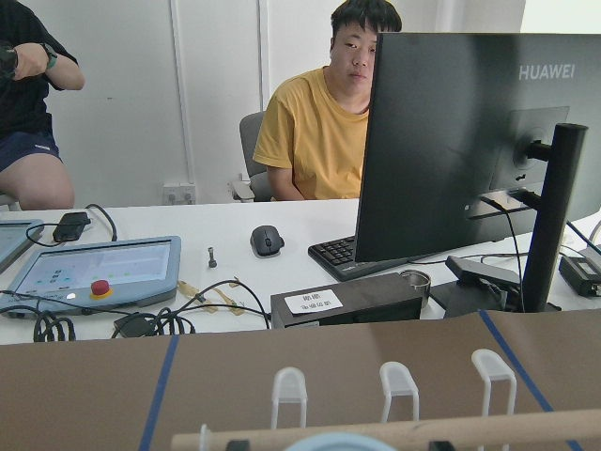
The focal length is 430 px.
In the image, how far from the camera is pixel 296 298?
681 millimetres

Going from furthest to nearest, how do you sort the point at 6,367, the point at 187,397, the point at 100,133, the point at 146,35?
the point at 100,133 → the point at 146,35 → the point at 6,367 → the point at 187,397

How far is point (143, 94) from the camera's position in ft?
7.423

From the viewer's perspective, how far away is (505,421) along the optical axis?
0.213 metres

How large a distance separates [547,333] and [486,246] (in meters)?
0.447

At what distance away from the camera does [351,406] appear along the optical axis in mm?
445

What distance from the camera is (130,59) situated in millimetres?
2188

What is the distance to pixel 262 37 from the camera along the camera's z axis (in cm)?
222.9

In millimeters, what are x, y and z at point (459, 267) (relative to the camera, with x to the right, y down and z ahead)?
(277, 76, 762)

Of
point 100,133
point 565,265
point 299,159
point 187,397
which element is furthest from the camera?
point 100,133

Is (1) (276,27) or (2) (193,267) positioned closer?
(2) (193,267)

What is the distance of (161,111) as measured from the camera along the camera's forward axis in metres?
2.309

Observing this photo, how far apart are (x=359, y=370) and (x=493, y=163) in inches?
14.41

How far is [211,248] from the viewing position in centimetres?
89.2

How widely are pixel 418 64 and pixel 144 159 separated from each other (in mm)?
2131

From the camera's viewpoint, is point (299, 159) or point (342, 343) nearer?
point (342, 343)

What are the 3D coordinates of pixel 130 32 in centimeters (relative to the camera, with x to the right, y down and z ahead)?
(-84.2, -94.5, 213.9)

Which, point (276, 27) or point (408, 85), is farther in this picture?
point (276, 27)

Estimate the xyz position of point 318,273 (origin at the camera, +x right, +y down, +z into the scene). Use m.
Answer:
(0.035, 0.101, 0.875)

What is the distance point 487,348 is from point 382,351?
0.127 m

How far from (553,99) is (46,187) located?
130.0 centimetres

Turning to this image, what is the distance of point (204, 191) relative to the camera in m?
2.515

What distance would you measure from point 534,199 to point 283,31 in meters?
1.886
